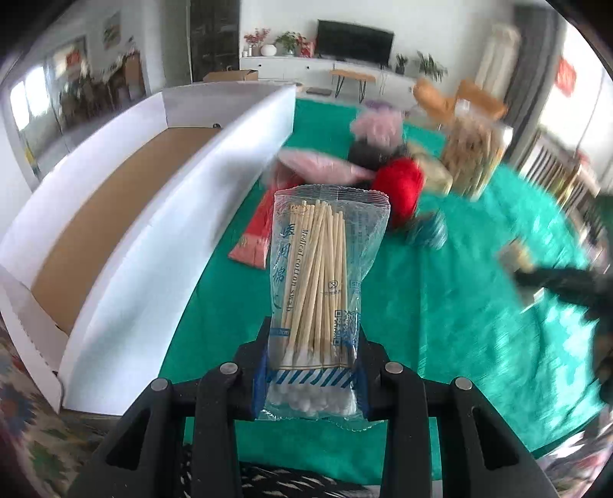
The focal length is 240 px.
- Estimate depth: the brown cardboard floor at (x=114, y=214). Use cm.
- 25.0 cm.
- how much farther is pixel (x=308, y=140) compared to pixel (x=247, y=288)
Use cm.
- 17.3 cm.
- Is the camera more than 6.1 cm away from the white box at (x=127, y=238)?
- Yep.
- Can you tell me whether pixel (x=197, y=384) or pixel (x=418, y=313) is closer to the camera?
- Pixel (x=197, y=384).
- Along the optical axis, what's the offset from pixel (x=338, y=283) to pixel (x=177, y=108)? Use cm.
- 25.5 cm.
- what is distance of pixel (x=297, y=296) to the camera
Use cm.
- 9.8 cm.
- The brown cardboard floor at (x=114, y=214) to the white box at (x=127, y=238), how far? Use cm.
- 19.8 cm.
